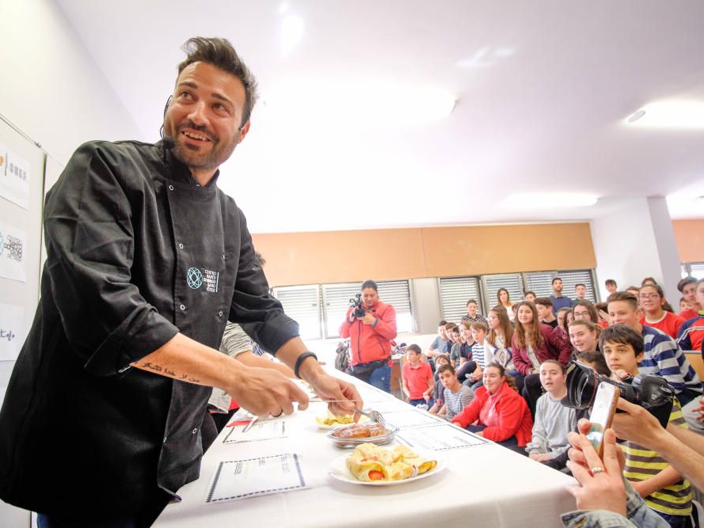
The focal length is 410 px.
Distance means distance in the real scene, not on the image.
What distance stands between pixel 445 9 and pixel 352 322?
10.3ft

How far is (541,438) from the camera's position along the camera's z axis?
7.95 ft

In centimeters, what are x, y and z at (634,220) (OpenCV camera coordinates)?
(471, -72, 677)

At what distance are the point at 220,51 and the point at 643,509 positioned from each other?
125cm

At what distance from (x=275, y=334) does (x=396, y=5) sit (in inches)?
86.3

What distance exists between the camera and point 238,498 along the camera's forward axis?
2.53ft

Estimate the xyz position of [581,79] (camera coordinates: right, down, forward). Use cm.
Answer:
(185, -148, 329)

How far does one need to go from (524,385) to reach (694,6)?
285 centimetres

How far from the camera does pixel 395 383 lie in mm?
6647

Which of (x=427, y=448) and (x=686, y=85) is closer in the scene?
(x=427, y=448)

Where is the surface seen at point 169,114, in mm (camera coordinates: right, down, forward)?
(-404, -332, 933)

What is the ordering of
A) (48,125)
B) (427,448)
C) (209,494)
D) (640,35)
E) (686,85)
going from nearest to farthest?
1. (209,494)
2. (427,448)
3. (48,125)
4. (640,35)
5. (686,85)

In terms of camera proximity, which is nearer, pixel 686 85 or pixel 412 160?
pixel 686 85

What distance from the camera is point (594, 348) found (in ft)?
9.73

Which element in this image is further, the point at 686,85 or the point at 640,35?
the point at 686,85

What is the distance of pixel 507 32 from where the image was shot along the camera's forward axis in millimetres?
2718

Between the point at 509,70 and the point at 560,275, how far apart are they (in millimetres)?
5772

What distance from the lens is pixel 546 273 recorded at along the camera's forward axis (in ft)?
25.8

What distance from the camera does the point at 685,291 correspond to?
4690 millimetres

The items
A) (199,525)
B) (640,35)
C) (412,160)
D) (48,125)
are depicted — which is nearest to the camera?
(199,525)

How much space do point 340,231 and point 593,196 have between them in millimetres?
4094

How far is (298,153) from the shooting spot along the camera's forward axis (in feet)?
14.1

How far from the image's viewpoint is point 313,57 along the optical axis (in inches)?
112
